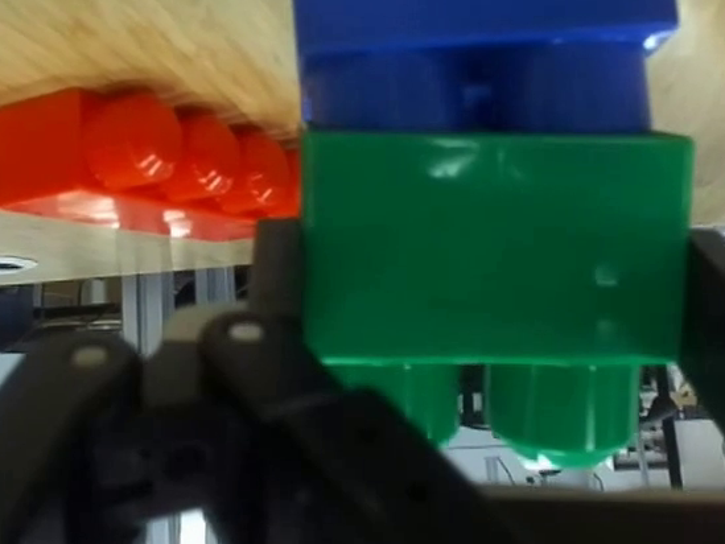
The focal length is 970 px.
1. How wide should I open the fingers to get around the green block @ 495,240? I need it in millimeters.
36 mm
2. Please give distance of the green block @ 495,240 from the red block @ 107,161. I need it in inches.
6.4 in
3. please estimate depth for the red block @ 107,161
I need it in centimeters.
28.5 cm
